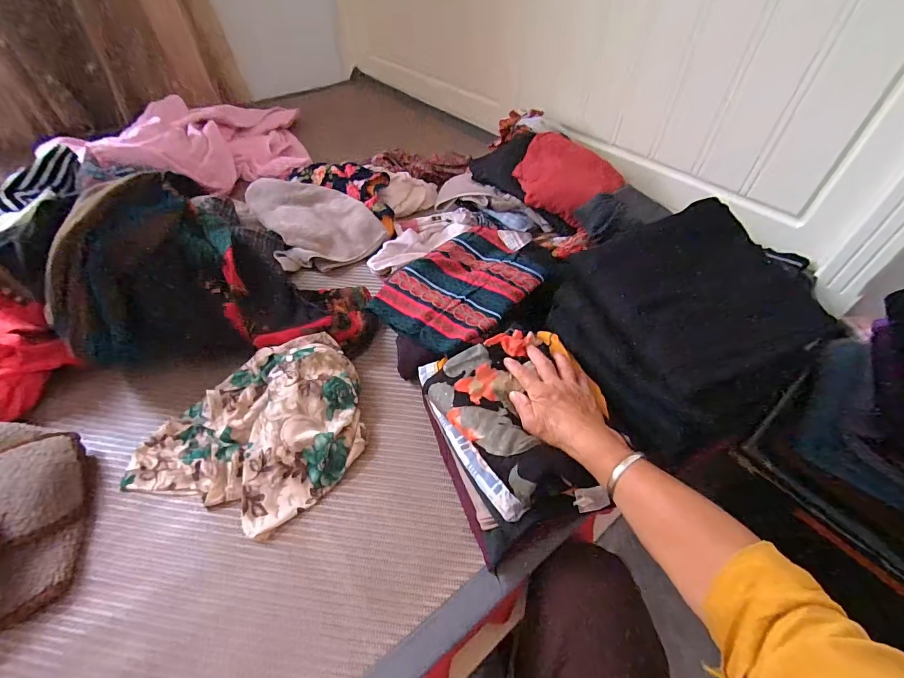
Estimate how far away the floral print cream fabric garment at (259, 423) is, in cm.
57.3
